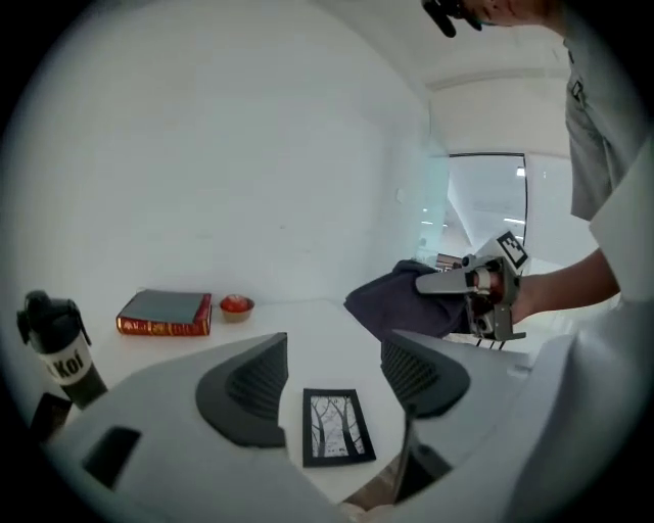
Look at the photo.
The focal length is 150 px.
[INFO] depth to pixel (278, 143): 19.6 inches
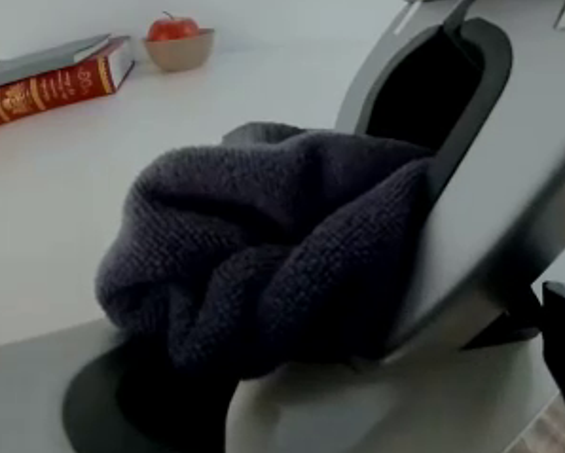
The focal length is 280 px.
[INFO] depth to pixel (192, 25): 15.4 inches
